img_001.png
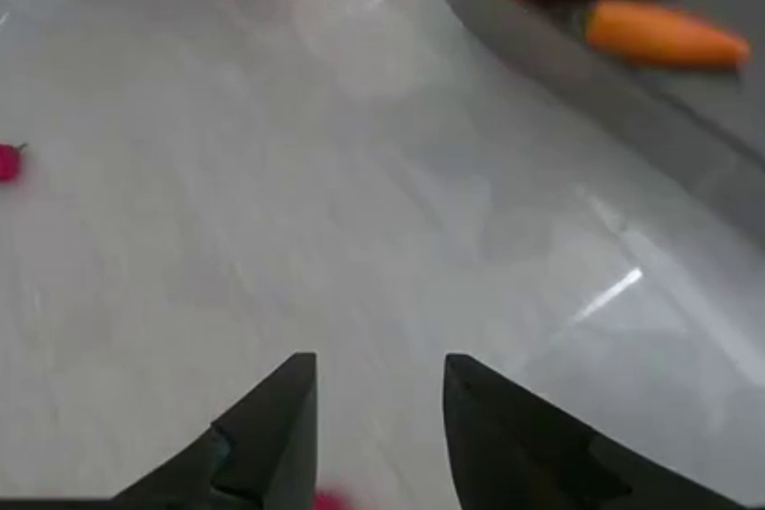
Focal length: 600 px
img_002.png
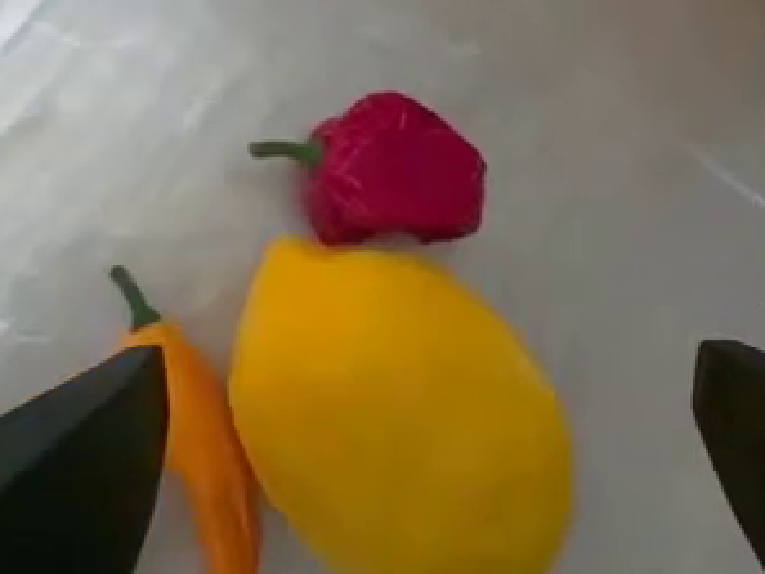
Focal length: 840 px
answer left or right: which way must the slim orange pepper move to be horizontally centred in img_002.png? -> right
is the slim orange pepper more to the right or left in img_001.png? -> right
